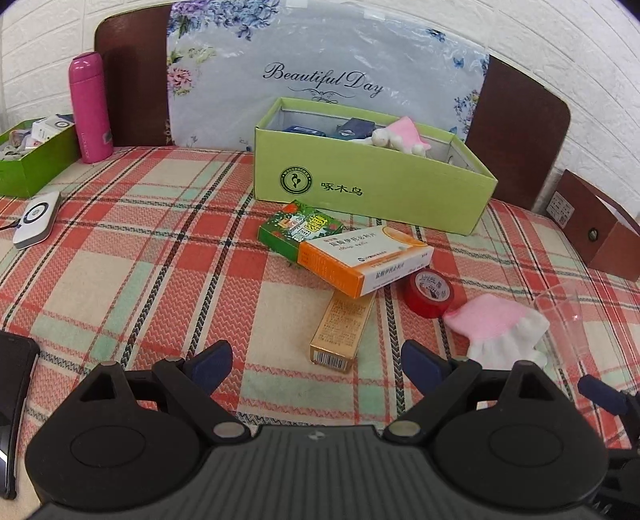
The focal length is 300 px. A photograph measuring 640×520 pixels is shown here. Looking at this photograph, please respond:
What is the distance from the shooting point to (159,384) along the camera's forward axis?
81mm

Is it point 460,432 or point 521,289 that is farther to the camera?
point 521,289

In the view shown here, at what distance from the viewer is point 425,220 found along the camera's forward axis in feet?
1.11

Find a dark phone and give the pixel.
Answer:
(12, 384)

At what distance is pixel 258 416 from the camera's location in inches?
6.84

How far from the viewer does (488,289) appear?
295 millimetres

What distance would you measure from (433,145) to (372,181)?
19.1cm

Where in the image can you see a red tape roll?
(430, 292)

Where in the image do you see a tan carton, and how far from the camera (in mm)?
[342, 328], 205 mm

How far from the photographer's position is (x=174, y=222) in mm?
290

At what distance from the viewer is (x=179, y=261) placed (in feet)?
0.84

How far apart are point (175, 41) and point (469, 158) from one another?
46.3cm

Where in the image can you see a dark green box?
(32, 156)

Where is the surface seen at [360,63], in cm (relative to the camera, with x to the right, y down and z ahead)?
(6.2, -29.2, 34.3)

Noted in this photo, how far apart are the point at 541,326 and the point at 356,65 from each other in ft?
1.29

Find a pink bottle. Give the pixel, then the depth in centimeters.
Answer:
(90, 106), 31.7 centimeters

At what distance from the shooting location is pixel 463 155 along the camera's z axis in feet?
1.20

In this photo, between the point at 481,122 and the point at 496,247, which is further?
the point at 481,122

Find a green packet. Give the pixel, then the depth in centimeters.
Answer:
(298, 228), 28.1 centimeters

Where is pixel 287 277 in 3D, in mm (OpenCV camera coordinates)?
(-25, 6, 262)

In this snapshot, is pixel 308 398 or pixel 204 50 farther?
pixel 204 50

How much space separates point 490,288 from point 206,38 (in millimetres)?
505

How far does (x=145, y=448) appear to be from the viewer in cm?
4.8
